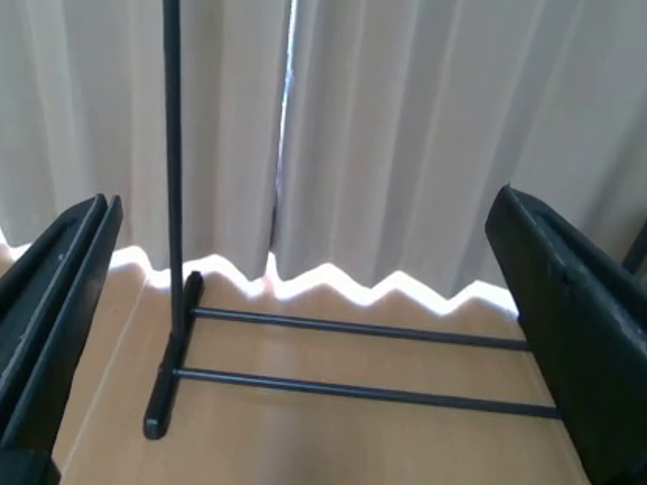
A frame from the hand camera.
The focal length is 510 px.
Prompt: Find the distance between the point at (x=245, y=150) and the point at (x=258, y=189). (Unit: millimetres)
Response: About 83 mm.

Prompt: From this vantage point, how far off is the point at (x=312, y=390)? (Unit: millimetres)
Response: About 946 mm.

Prompt: For this image, determine the depth of the point at (x=245, y=150). (Unit: millimetres)
Response: About 998 mm.

Prompt: Can you see whether the point at (x=108, y=39) or the point at (x=258, y=189) is farther from the camera?
Response: The point at (x=258, y=189).

Prompt: distance camera the point at (x=98, y=177)
(Unit: millimetres)
Response: About 1025 mm.

Prompt: Say the depth of the point at (x=364, y=2). (Unit: millimetres)
Response: About 855 mm.

Prompt: Roughly how far is the point at (x=312, y=390) from the point at (x=108, y=39) in the actual scene? (Unit: millimetres)
Response: About 736 mm.

